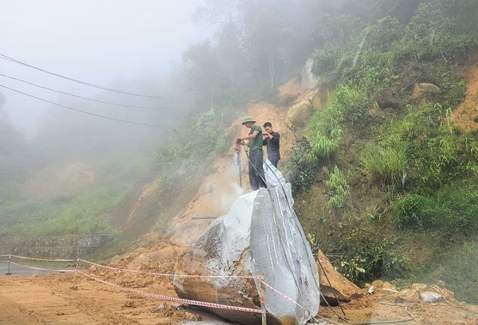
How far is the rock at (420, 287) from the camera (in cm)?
681.4
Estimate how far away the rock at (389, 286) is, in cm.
728.1
